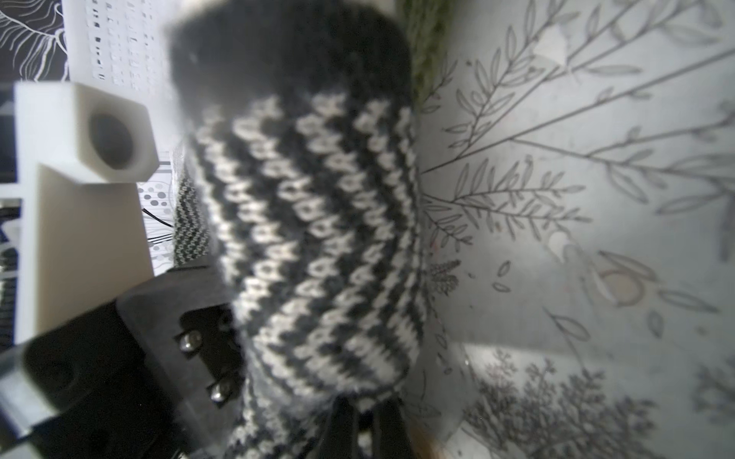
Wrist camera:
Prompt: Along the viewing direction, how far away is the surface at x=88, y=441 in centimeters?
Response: 7.7 centimeters.

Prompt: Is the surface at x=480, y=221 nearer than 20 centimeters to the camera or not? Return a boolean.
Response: True

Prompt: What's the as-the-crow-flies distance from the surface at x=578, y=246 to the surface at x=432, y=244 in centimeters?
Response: 4.2 centimeters.

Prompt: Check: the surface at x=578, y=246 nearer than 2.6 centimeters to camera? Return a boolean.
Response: False

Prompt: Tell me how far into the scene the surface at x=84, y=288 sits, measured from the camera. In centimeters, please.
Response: 8.3 centimeters.

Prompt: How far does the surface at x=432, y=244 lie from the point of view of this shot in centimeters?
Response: 9.5 centimeters.

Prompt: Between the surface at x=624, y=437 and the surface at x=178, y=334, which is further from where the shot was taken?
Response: The surface at x=178, y=334.

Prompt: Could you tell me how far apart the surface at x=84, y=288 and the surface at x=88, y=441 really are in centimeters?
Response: 4.3 centimeters.

